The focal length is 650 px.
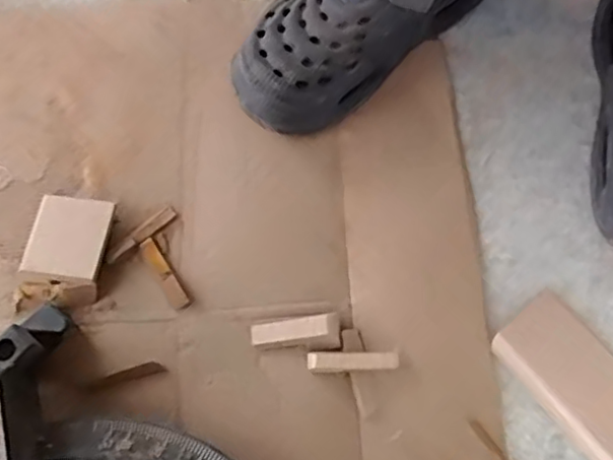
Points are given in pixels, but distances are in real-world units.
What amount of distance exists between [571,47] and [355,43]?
22.0cm

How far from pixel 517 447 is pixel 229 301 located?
25.4 cm

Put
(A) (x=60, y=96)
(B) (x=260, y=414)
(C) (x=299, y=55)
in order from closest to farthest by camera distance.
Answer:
(B) (x=260, y=414), (C) (x=299, y=55), (A) (x=60, y=96)

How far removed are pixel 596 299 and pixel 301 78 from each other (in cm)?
30.7

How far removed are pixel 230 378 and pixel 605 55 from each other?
43.7cm

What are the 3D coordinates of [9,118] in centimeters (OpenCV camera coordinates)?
(-27.3, -10.3, 61.6)

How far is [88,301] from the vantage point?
0.549 metres

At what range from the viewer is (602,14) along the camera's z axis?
60.5 centimetres

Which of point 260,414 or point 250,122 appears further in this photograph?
point 250,122

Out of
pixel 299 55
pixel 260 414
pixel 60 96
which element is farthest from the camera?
pixel 60 96

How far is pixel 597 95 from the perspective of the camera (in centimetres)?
58.9

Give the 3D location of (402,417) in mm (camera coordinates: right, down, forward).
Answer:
(73, 143, 493)

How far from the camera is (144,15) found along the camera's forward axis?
0.665 m

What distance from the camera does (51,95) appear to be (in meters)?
0.625

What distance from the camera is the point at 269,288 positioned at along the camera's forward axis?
548mm

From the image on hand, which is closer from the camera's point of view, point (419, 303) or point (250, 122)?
point (419, 303)

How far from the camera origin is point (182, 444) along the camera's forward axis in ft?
1.493

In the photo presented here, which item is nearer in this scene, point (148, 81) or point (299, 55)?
point (299, 55)

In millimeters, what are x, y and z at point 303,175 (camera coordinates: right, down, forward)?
(-2, -49, 581)

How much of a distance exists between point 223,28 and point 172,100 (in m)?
0.096

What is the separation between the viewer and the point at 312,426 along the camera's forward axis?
1.627ft

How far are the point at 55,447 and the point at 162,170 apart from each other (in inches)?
9.69

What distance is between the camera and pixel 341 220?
1.855ft
